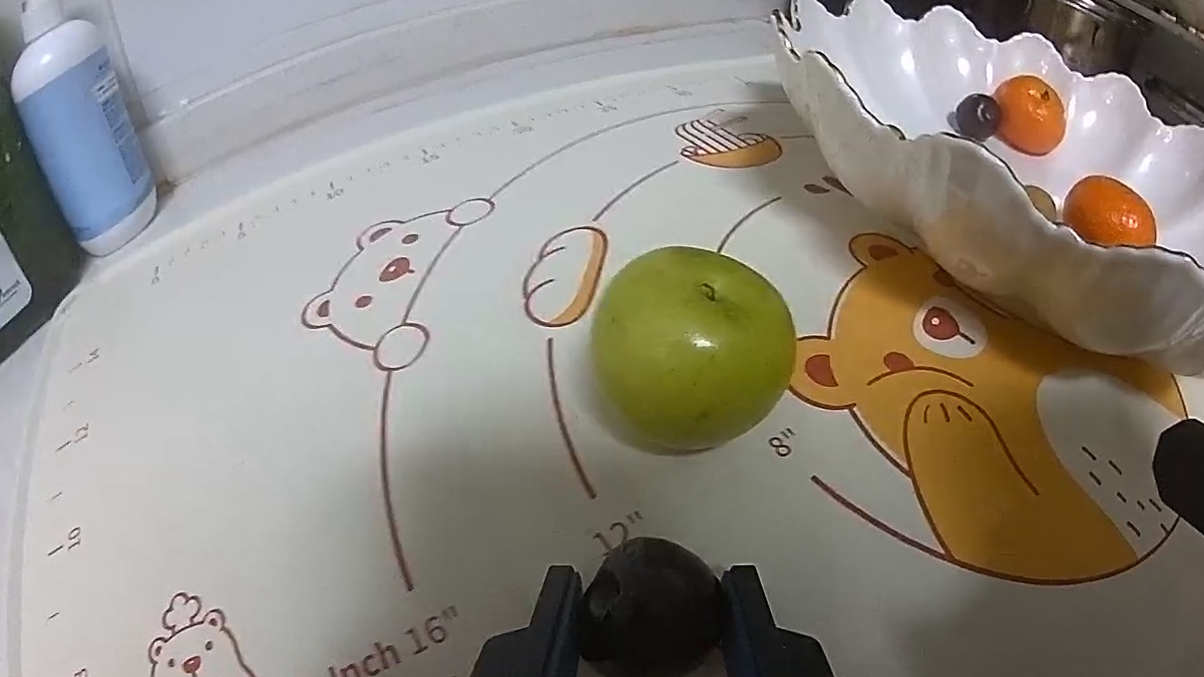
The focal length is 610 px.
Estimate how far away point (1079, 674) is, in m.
0.116
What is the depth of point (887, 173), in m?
0.168
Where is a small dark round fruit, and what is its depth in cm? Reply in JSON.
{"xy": [976, 113], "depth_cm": 27.0}
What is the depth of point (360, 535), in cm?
13.9
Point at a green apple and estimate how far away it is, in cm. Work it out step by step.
Pixel: (693, 338)
Opposite edges: (623, 269), (758, 420)
Size in the image = sqrt((758 - 623)^2 + (420 - 269)^2) = 203 px
Actual size: about 4.6 cm
Depth = focal length * actual size / size in the image = 610 * 4.6 / 203 = 13.8 cm
